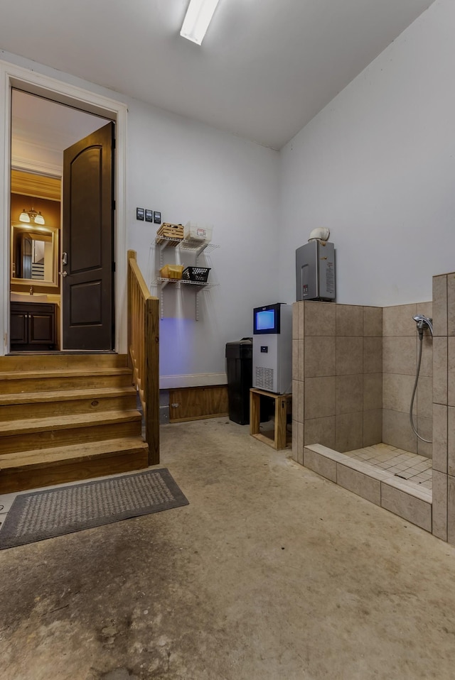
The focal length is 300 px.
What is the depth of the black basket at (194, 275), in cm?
321.1
